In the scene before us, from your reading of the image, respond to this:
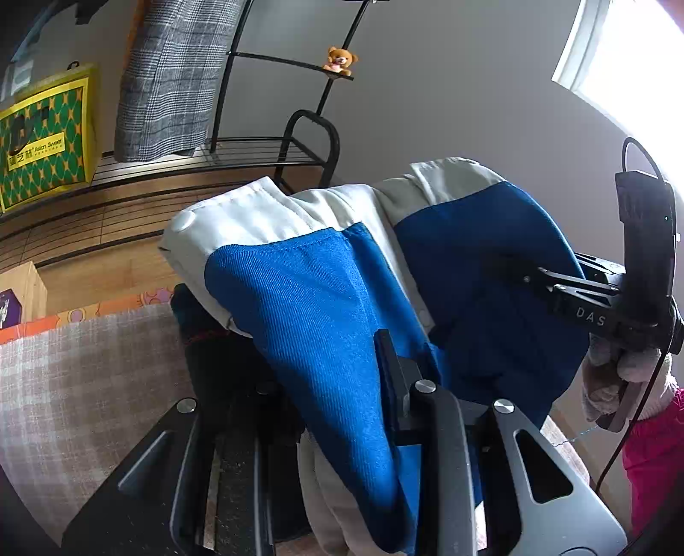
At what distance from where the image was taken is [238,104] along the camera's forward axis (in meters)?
0.896

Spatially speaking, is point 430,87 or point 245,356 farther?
point 430,87

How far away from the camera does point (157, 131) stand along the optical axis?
0.366m

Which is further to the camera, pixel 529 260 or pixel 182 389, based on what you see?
pixel 182 389

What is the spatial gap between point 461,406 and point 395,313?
74 millimetres

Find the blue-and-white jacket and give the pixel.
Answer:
(308, 291)

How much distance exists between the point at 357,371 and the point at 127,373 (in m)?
0.211

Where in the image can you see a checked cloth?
(77, 384)

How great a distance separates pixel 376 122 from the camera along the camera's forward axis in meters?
1.035

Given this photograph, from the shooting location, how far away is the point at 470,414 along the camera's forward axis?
0.067 m

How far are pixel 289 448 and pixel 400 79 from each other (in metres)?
1.205

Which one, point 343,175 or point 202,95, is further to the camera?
point 343,175

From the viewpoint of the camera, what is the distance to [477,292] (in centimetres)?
17.4

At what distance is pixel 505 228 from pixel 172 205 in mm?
940

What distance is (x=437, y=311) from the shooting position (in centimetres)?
18.6

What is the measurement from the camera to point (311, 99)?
1.052 meters

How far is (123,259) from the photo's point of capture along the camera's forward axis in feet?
1.807

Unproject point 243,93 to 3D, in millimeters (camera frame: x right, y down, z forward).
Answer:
(-423, -747, 870)

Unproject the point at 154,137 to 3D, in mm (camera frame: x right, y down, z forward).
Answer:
(-369, -259, 369)
